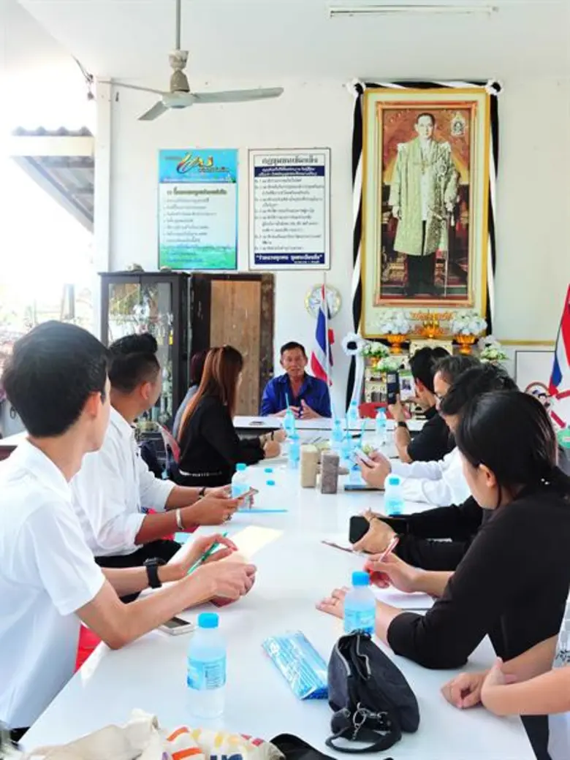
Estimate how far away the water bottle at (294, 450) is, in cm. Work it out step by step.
Edges: (293, 433), (293, 468)
Actual size parallel to the image plane ~ 14.4 cm
Size in the image = 468 - 433 = 35 px
Focal length ~ 990 px
Distance = focal length * actual size / size in the image = 990 * 14.4 / 35 = 407.3 cm
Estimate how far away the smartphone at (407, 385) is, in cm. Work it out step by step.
Edges: (406, 368), (407, 402)
Actual size parallel to the image plane ~ 14.6 cm
Size in the image = sqrt((407 - 406)**2 + (402 - 368)**2) = 34 px
Distance = focal length * actual size / size in the image = 990 * 14.6 / 34 = 425.1 cm
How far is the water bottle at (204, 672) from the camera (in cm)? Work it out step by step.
Edges: (208, 611), (204, 720)
Actual size parallel to the image plane ~ 17.0 cm
Size in the image = sqrt((208 - 204)**2 + (720 - 611)**2) = 109 px
Distance = focal length * actual size / size in the image = 990 * 17.0 / 109 = 154.4 cm
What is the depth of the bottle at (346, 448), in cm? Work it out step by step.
Edges: (346, 432), (346, 469)
Actual size parallel to the image plane ~ 15.3 cm
Size in the image = 469 - 432 = 37 px
Distance = focal length * actual size / size in the image = 990 * 15.3 / 37 = 409.4 cm
